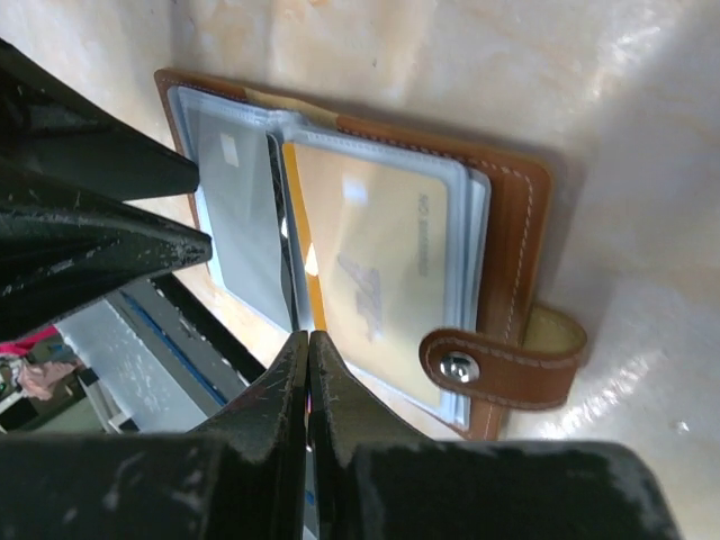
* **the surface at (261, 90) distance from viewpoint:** 15.5 cm.
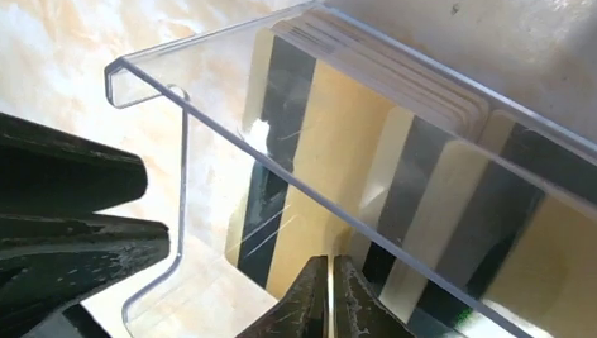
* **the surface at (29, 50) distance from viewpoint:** 26.4 cm.
